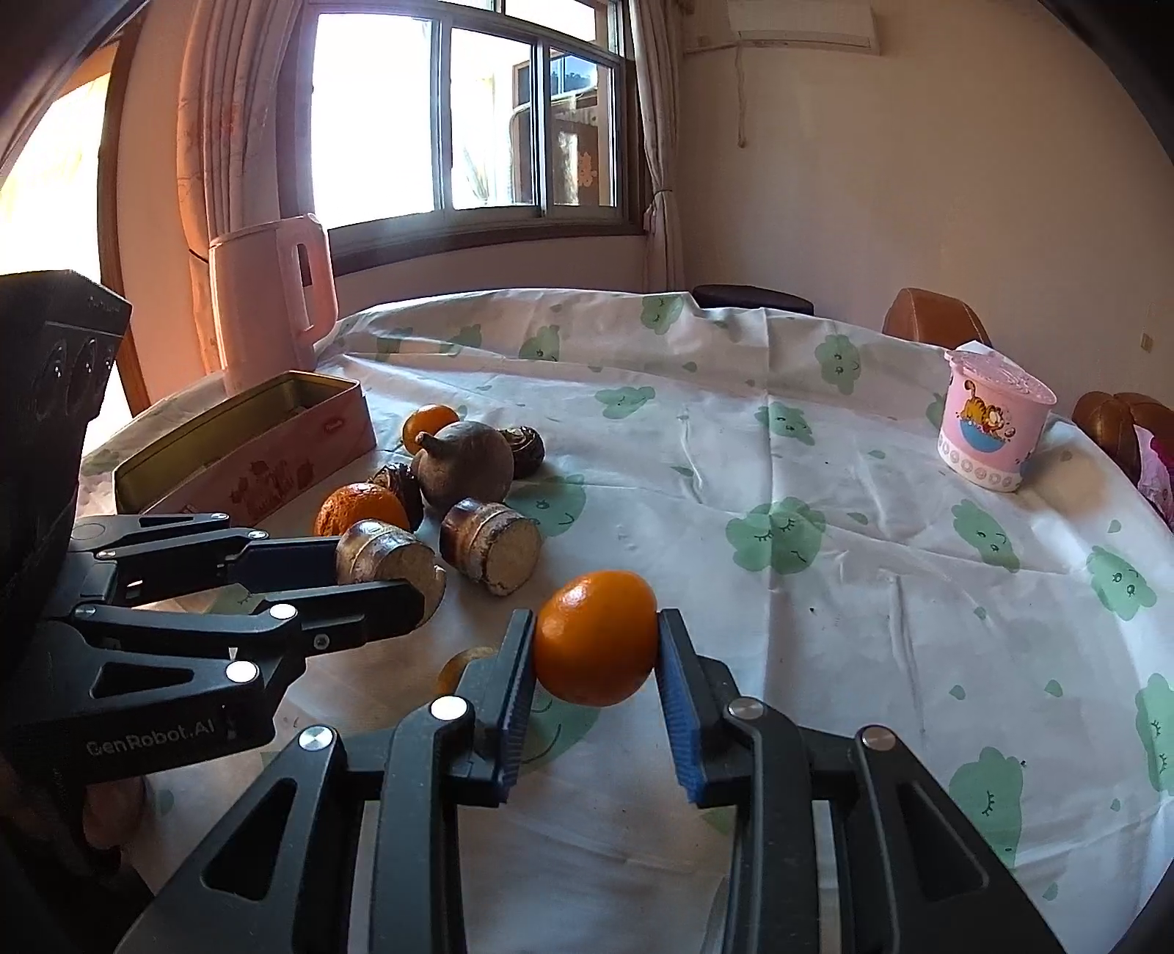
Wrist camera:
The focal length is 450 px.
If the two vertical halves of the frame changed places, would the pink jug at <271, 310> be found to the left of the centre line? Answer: no
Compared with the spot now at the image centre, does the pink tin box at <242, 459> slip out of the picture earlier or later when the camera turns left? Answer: later
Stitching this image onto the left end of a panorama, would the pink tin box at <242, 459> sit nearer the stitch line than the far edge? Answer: no
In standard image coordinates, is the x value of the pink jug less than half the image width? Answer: yes
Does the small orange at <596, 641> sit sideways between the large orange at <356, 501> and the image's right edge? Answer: yes
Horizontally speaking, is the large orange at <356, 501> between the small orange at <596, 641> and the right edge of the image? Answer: no
